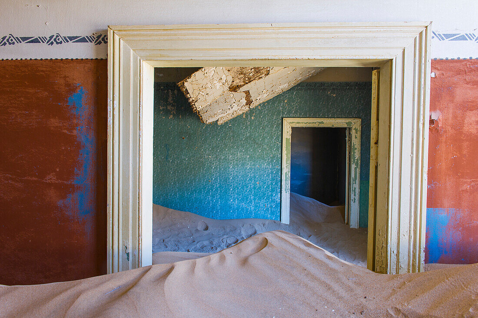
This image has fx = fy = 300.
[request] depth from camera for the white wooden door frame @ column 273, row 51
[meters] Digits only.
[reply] 1.87
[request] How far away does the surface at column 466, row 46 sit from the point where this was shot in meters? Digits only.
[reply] 1.85
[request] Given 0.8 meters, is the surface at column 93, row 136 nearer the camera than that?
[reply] nope
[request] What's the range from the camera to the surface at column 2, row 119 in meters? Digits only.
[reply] 1.99
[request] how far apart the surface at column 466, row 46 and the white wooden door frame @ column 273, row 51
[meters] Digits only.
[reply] 1.18
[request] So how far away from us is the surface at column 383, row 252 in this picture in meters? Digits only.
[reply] 1.90
